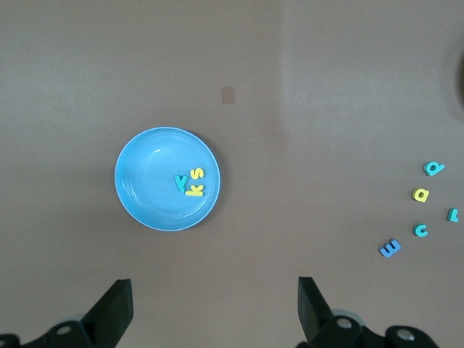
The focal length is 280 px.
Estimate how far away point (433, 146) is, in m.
0.53
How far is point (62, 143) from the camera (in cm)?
54.3
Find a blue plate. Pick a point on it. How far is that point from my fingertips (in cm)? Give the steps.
Where the fingertips would meet: pixel (216, 283), depth: about 16.4 cm
Blue plate: pixel (160, 163), depth: about 54.2 cm
Forward = object depth - fingertip depth = 54.2 - 16.4 = 37.8 cm
Right of the fingertips: about -13.2 cm
Down from the fingertips: about -8.9 cm
Total distance = sqrt(forward^2 + right^2 + down^2) = sqrt(37.8^2 + (-13.2)^2 + (-8.9)^2) = 41.0 cm
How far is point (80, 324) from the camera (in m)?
0.10
